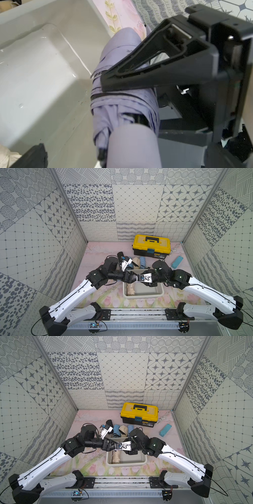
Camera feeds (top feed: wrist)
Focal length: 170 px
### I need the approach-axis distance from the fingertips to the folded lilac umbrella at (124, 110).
2.3 cm

